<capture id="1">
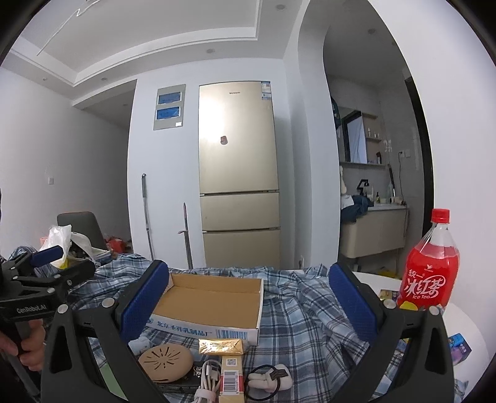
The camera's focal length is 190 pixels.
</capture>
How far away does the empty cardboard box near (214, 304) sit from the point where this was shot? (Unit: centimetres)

37 centimeters.

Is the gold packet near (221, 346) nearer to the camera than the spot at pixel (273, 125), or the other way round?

The gold packet near (221, 346).

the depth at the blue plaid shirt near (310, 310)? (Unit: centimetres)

30 centimeters.

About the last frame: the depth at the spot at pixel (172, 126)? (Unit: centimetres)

167 centimeters.

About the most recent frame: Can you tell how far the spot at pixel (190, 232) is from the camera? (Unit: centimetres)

175 centimeters.

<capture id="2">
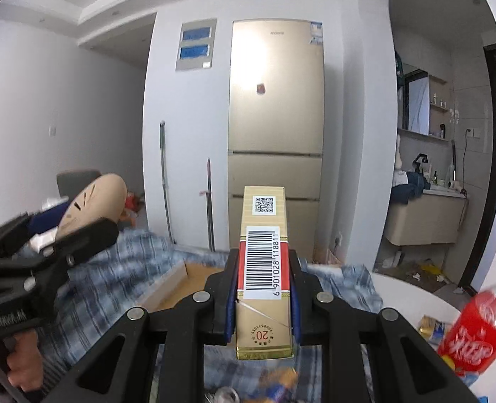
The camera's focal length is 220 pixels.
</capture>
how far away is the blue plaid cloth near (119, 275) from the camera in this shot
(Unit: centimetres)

40 centimeters.

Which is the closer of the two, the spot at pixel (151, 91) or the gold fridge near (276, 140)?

The gold fridge near (276, 140).

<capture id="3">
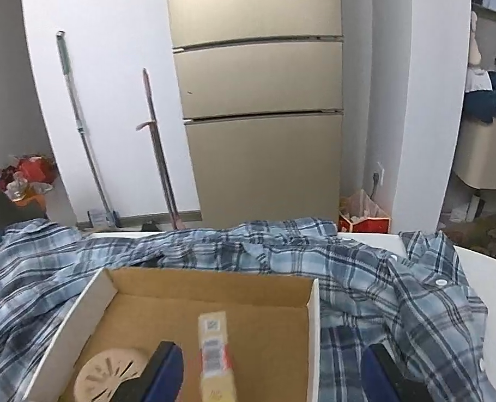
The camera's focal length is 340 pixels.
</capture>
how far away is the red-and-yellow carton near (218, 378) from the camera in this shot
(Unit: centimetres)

21 centimeters.

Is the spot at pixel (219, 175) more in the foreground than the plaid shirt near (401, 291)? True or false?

False.

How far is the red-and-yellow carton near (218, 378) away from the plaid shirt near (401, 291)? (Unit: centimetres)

19 centimeters.

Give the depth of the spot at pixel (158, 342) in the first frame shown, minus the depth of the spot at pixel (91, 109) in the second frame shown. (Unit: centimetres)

-198 centimeters.

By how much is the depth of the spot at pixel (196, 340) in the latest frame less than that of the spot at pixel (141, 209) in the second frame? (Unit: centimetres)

272 centimeters.

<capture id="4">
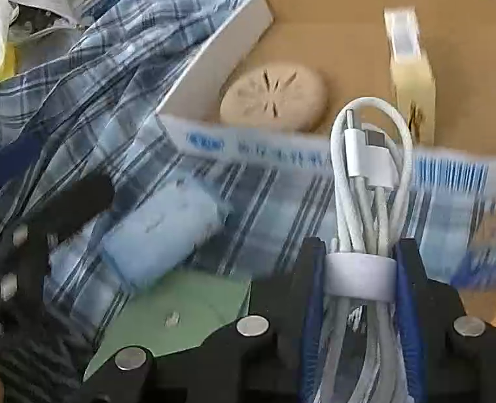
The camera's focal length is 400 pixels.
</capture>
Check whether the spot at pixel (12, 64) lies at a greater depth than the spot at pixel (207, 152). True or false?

True.

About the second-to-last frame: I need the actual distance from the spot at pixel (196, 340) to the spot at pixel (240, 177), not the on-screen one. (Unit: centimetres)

91 centimeters.

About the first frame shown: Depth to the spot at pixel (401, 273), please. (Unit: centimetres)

151 centimeters.

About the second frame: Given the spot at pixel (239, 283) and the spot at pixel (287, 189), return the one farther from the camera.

The spot at pixel (287, 189).

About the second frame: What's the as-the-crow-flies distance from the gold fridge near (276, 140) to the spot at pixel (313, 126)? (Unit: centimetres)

21 centimeters.

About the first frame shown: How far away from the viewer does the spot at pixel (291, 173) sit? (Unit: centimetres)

174 centimeters.

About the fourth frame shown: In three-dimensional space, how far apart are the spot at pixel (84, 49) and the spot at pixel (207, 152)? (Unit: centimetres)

25 centimeters.

